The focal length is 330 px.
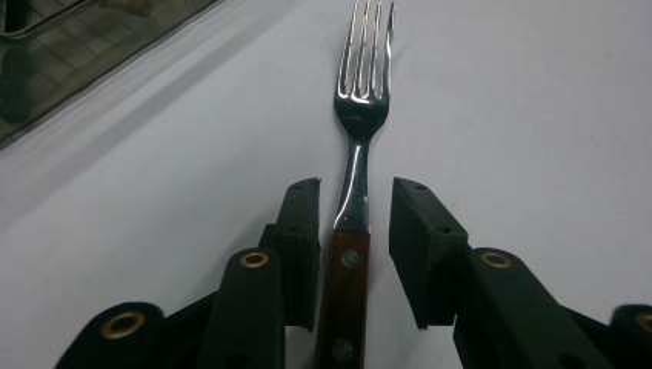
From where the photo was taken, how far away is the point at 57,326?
4.11 inches

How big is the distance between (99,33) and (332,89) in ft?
0.318

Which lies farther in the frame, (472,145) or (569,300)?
(472,145)

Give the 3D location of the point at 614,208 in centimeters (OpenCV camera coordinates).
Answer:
(11.5, 0.9, 13.2)

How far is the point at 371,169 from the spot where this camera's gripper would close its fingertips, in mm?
23

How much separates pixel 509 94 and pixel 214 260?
0.147 meters

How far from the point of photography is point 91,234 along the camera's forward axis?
0.387 feet

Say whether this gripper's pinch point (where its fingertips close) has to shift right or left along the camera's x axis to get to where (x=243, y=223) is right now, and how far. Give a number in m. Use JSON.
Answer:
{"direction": "left", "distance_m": 0.040}

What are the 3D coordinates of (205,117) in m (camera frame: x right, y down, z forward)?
(-0.051, -0.029, 0.142)

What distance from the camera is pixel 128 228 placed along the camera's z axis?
120 mm

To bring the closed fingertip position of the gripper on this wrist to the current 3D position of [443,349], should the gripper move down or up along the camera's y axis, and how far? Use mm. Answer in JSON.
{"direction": "down", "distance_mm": 46}

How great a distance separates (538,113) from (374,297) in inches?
4.51

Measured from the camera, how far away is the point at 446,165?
13.7cm

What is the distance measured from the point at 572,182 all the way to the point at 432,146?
5.9 centimetres

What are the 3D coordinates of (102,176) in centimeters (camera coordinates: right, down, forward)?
(-8.6, -0.3, 12.8)

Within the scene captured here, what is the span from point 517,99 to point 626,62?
6.8 cm

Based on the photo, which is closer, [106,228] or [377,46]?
[106,228]

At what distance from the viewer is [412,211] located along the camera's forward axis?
8.1 centimetres

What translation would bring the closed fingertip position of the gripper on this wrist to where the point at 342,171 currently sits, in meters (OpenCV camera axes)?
(-0.003, -0.013, 0.016)

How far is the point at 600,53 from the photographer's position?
17.0 cm

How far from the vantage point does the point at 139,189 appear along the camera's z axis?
0.126 meters

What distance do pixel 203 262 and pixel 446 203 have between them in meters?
0.092

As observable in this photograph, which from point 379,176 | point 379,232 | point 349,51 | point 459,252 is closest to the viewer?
point 459,252

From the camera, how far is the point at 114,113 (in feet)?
0.461

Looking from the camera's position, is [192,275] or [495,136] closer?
[192,275]

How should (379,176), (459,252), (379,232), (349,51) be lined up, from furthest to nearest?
1. (349,51)
2. (379,176)
3. (379,232)
4. (459,252)

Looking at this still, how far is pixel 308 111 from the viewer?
145 mm
